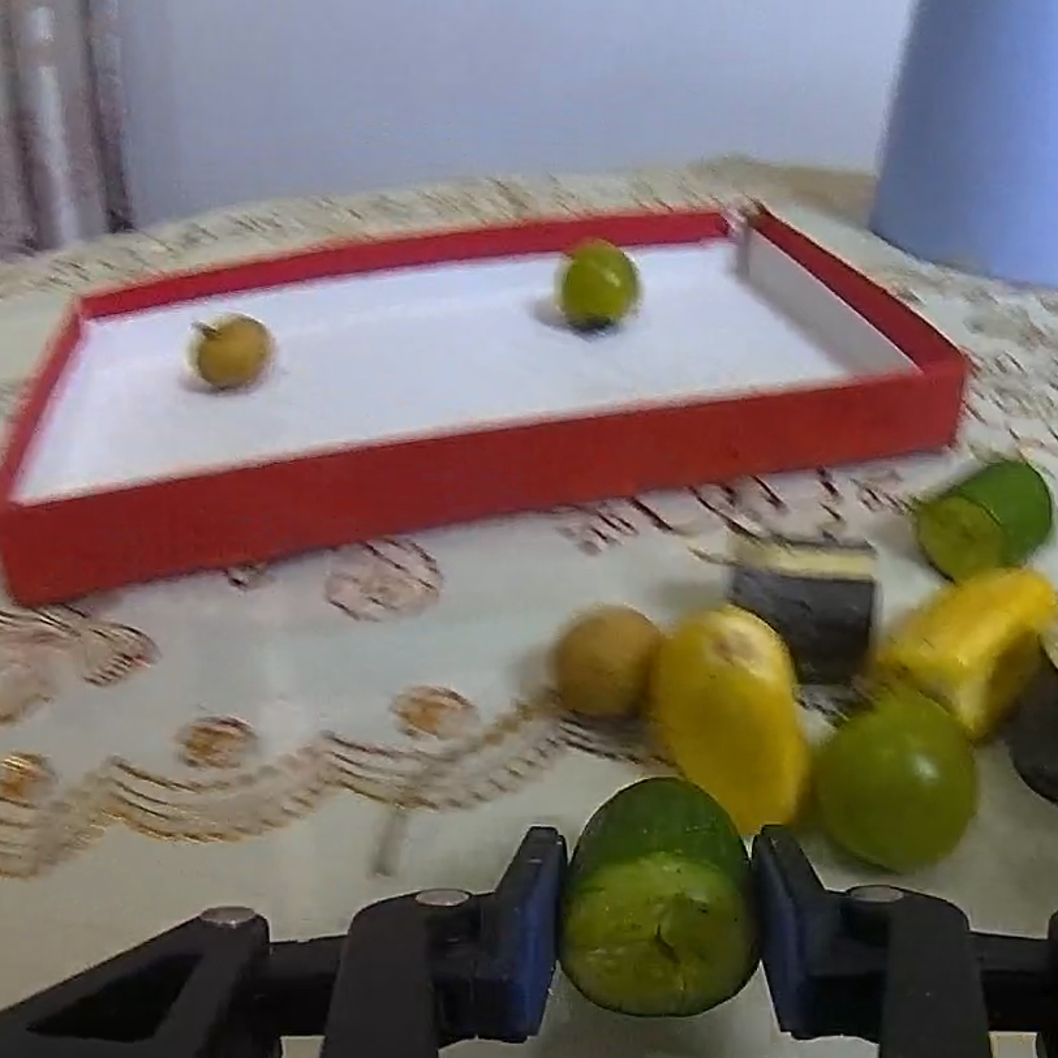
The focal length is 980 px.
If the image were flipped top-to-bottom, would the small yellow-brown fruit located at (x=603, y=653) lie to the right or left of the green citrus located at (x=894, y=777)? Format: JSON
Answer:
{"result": "left"}
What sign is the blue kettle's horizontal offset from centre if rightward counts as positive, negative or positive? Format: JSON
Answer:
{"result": "positive"}
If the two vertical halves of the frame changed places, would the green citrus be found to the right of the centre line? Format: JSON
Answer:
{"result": "no"}
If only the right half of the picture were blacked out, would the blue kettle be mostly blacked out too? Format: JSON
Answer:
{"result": "yes"}
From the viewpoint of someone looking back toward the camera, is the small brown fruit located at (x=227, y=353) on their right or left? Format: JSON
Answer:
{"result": "right"}
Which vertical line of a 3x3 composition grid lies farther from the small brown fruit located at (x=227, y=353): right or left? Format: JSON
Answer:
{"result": "right"}
